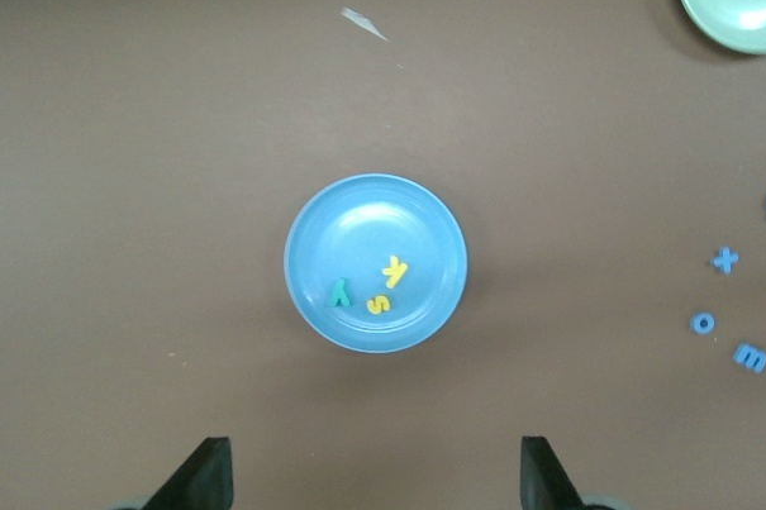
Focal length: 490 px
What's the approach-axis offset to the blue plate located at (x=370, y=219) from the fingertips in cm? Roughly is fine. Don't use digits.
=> Thirty-nine centimetres.
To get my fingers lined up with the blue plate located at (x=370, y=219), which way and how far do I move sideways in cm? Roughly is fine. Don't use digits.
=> Left three centimetres.
